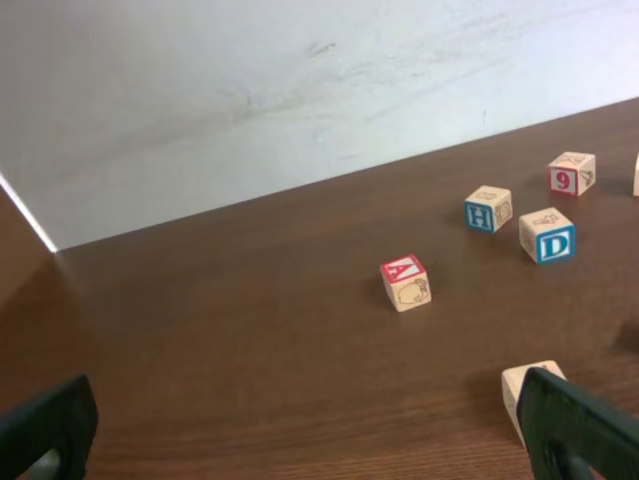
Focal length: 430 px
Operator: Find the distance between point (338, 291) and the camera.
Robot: About 401 mm.
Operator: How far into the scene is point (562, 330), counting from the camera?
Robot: Roughly 294 mm.
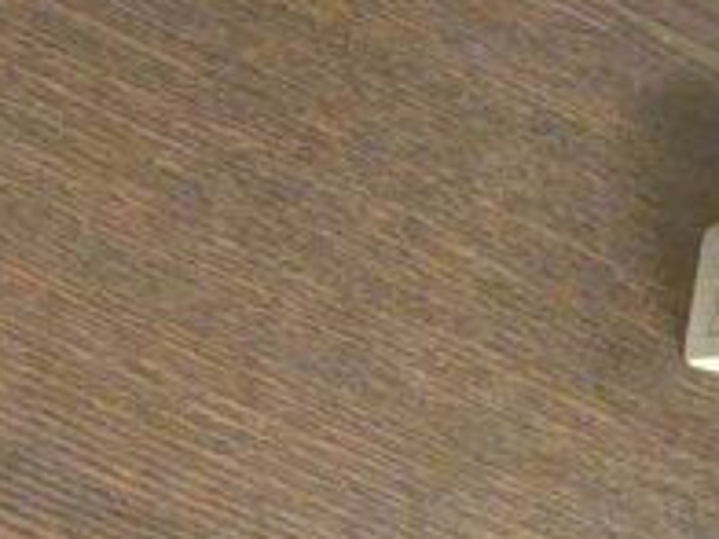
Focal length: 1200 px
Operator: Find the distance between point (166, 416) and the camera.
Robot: About 235 mm.
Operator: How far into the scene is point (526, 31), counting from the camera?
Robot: Roughly 261 mm.
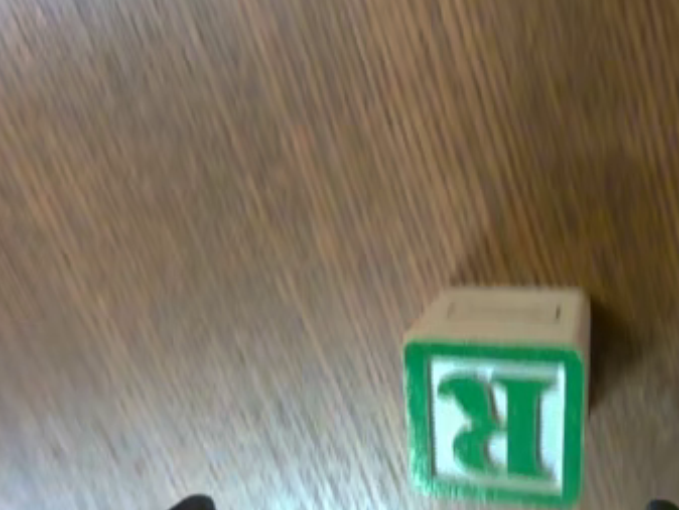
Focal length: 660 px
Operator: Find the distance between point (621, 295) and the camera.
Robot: About 121 mm.
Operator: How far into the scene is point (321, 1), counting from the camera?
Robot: Roughly 131 mm.
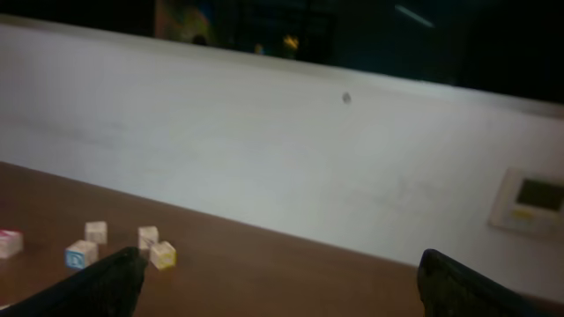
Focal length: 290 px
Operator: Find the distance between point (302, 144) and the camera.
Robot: About 629 mm.
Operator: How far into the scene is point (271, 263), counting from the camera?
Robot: Roughly 559 mm.
